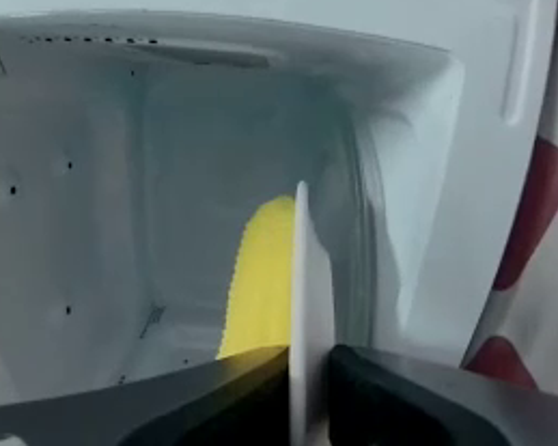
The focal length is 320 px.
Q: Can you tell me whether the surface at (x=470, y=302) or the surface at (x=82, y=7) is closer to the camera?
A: surface at (x=82, y=7)
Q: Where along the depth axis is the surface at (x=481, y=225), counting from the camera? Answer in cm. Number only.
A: 8.4
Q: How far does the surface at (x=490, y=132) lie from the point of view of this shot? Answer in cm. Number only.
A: 7.4
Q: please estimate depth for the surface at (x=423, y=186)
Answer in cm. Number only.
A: 9.0
